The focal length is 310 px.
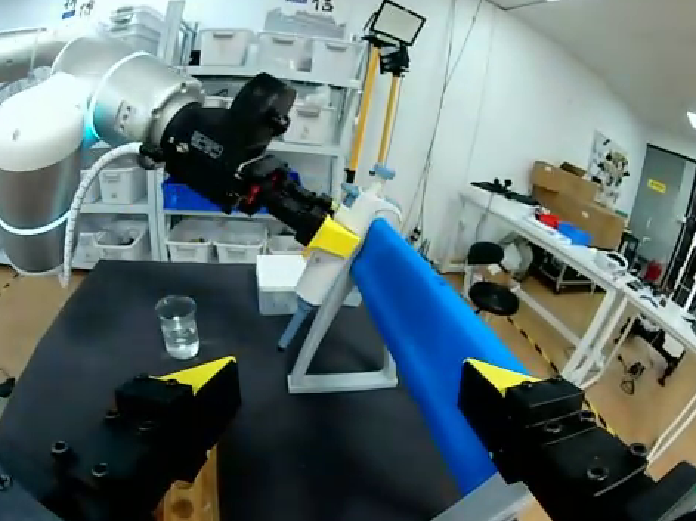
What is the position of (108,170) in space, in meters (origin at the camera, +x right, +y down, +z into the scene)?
(-1.454, -0.533, 1.421)

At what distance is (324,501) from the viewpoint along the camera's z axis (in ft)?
0.889

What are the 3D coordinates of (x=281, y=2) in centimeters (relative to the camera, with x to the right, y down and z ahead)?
(-49.1, -186.4, 164.3)

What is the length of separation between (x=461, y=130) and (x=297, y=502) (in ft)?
9.206

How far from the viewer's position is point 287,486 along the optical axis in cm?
28.2

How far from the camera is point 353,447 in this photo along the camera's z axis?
34.5 centimetres

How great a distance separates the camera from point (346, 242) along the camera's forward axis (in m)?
0.259

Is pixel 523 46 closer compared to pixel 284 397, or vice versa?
pixel 284 397

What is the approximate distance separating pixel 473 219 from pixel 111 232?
3.036m

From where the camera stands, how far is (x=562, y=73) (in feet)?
7.789

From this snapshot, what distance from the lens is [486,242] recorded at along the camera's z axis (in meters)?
1.741

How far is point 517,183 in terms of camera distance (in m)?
2.842

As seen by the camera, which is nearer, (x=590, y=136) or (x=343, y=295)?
(x=343, y=295)

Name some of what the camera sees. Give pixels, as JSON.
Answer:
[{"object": "beaker", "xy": [178, 326]}]

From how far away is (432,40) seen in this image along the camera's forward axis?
2.016 meters

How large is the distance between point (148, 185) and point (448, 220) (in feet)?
8.137

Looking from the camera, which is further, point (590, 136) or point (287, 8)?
point (590, 136)

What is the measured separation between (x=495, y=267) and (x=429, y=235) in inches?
32.00
